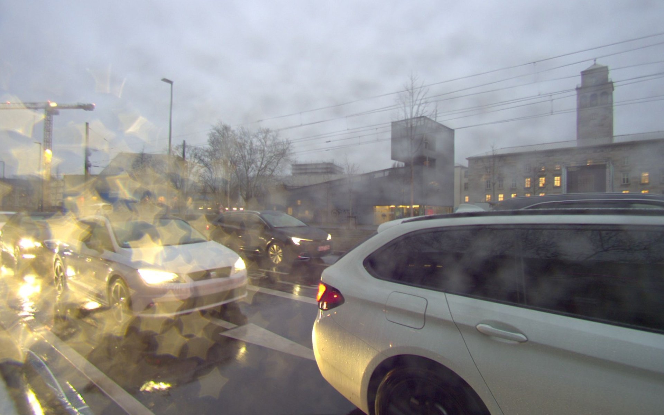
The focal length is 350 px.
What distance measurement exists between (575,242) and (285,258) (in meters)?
7.71

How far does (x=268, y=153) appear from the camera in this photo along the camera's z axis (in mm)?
78053

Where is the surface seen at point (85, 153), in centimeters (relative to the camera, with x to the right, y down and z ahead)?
(-2368, -510, 3391)

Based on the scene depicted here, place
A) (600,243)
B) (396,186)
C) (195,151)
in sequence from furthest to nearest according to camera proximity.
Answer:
(195,151) → (396,186) → (600,243)

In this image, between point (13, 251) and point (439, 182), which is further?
point (439, 182)

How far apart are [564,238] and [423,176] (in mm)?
42437

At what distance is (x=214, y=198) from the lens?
66.0 metres

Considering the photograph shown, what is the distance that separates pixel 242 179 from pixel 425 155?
37.9 metres

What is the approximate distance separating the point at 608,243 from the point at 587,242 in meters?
0.09

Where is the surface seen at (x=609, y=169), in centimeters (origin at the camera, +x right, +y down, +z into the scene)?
(3545, -453, 4324)

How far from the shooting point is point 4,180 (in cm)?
5176

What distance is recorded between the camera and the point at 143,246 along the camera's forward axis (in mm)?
6123

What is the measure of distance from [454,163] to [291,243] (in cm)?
4541

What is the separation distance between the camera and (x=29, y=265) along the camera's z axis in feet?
30.7

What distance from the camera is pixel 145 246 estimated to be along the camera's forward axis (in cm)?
609

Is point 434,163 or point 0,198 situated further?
point 0,198

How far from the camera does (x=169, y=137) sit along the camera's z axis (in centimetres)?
1983

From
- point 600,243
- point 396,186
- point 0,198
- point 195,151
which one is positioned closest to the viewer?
point 600,243

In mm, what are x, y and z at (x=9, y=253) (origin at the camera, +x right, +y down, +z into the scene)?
(-8567, 1233, 9301)

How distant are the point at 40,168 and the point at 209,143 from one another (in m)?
29.4

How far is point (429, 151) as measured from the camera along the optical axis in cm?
4387

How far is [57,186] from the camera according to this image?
36.4m
